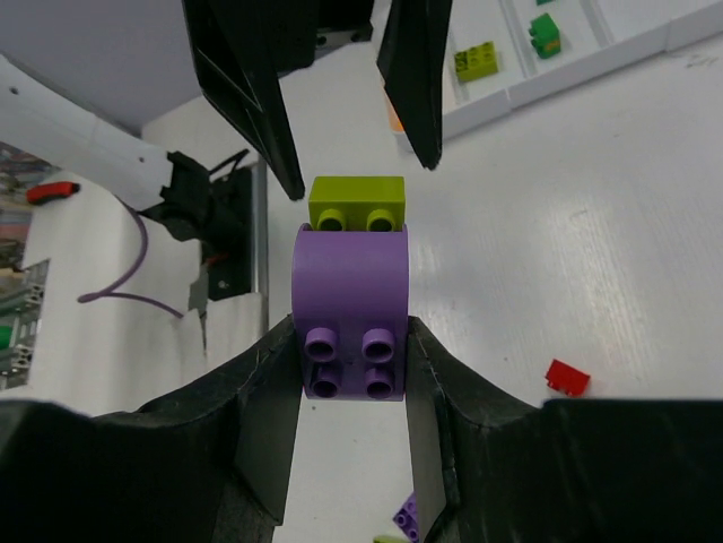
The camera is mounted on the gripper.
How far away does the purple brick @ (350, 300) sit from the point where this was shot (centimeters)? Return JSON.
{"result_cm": 12.1}
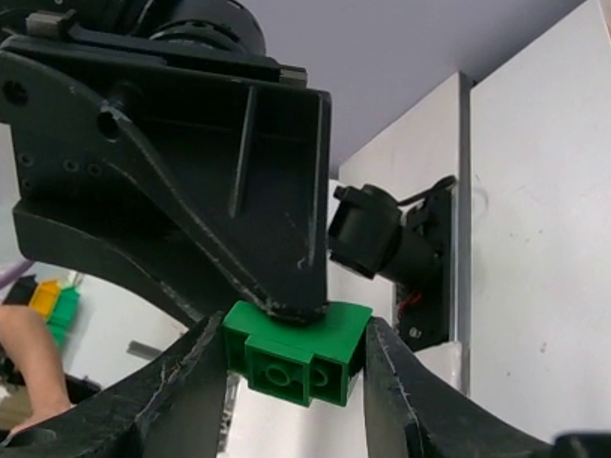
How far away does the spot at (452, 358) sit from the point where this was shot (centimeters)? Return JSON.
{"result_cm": 57.0}
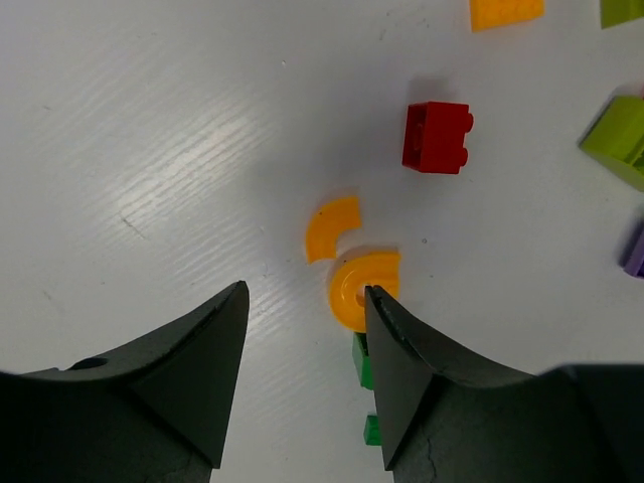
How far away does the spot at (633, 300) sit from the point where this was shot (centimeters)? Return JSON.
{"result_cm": 24.6}
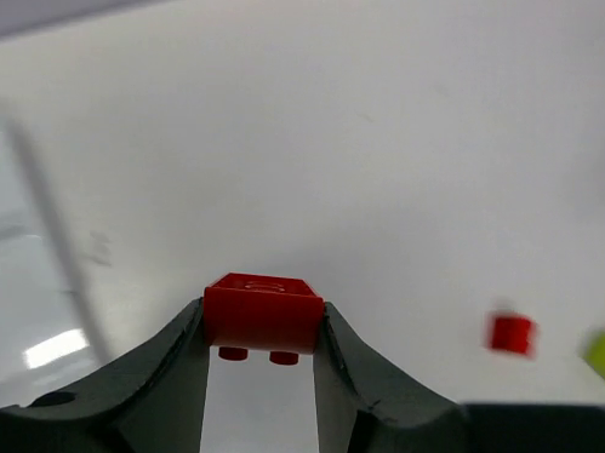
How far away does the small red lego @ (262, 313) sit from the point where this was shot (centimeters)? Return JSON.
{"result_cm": 13.2}
